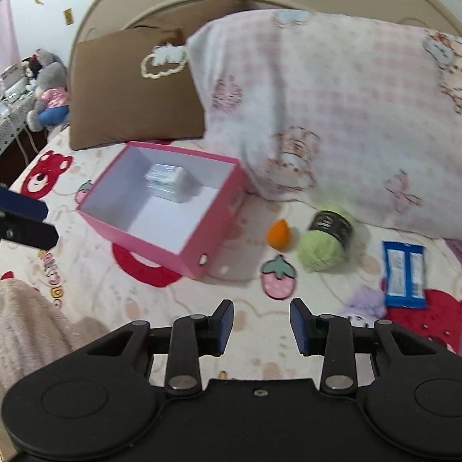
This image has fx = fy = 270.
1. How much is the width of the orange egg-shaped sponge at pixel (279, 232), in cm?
4.0cm.
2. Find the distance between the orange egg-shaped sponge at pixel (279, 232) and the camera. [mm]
410mm.
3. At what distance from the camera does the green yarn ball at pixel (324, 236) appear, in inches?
14.2in.
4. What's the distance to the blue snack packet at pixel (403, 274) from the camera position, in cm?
36.6cm.
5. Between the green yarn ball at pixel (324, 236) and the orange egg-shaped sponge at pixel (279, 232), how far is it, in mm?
78mm.
